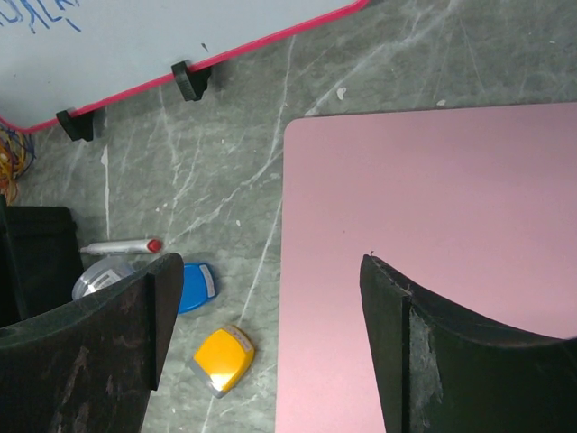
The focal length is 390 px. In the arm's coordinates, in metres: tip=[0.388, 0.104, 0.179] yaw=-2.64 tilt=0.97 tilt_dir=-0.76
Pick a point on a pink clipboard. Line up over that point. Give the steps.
Pink clipboard: at (452, 189)
Where the gripper would land: (367, 244)
Gap right in the image ≈ 0.061 m
Gap up in the image ≈ 0.041 m
Image right, in the arm's axes = (cos(yaw), sin(yaw)) = (cos(-2.64), sin(-2.64)) = (-0.877, -0.481)
Image up, in the arm's axes = (-sin(yaw), cos(yaw)) = (0.481, -0.877)
Move = gap right × image right + gap up × image up = 0.061 × (-0.877, -0.481) + 0.041 × (0.481, -0.877) = (-0.034, -0.065) m
Target = tip + move = (0.388, 0.104) + (-0.034, -0.065) = (0.354, 0.039) m
Length of the move = √((-0.034)² + (-0.065)²) = 0.073 m
Lined up before moving (within 0.02 m)? 0.073 ≥ 0.02, so no
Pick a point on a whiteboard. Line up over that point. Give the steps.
Whiteboard: at (43, 58)
Where the gripper would land: (367, 244)
Gap right in the image ≈ -0.272 m
Gap up in the image ≈ 0.167 m
Image right, in the arm's axes = (cos(yaw), sin(yaw)) = (cos(-2.64), sin(-2.64)) = (-0.877, -0.481)
Image up, in the arm's axes = (-sin(yaw), cos(yaw)) = (0.481, -0.877)
Move = gap right × image right + gap up × image up = -0.272 × (-0.877, -0.481) + 0.167 × (0.481, -0.877) = (0.319, -0.016) m
Target = tip + move = (0.388, 0.104) + (0.319, -0.016) = (0.707, 0.088) m
Length of the move = √(0.319² + (-0.016)²) = 0.319 m
Lined up before moving (within 0.02 m)? 0.319 ≥ 0.02, so no
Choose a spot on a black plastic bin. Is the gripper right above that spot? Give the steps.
Black plastic bin: at (16, 238)
Where the gripper would land: (367, 244)
Gap right in the image ≈ -0.313 m
Gap up in the image ≈ 0.004 m
Image right, in the arm's axes = (cos(yaw), sin(yaw)) = (cos(-2.64), sin(-2.64)) = (-0.877, -0.481)
Image up, in the arm's axes = (-sin(yaw), cos(yaw)) = (0.481, -0.877)
Move = gap right × image right + gap up × image up = -0.313 × (-0.877, -0.481) + 0.004 × (0.481, -0.877) = (0.276, 0.147) m
Target = tip + move = (0.388, 0.104) + (0.276, 0.147) = (0.664, 0.251) m
Length of the move = √(0.276² + 0.147²) = 0.313 m
Lined up (within 0.02 m)? 0.313 ≥ 0.02, so no
